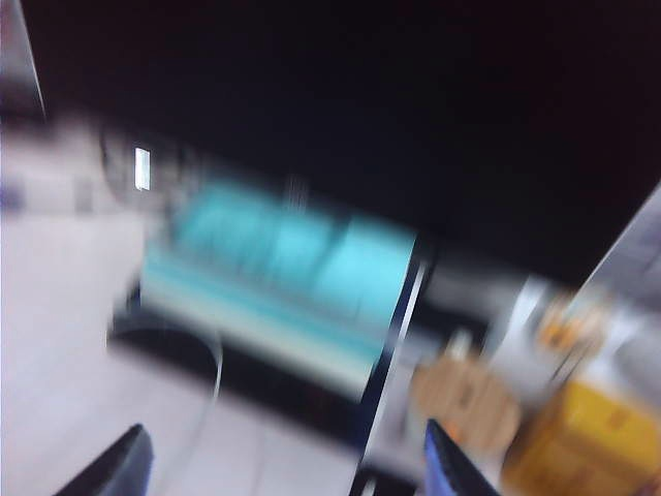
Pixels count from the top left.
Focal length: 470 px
Of pixel (x=189, y=92) and pixel (x=315, y=247), nearest the camera position is pixel (x=189, y=92).
The scene depth at pixel (x=159, y=414) is 18.3 inches.
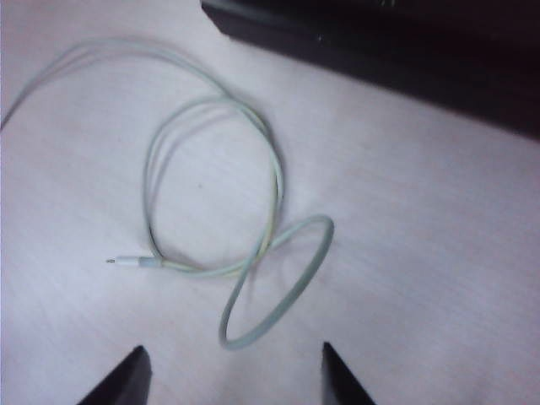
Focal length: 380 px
Of pixel (x=236, y=311) and pixel (x=342, y=388), nearest the camera position is pixel (x=342, y=388).
The scene depth at pixel (x=35, y=96) is 11.8 inches.
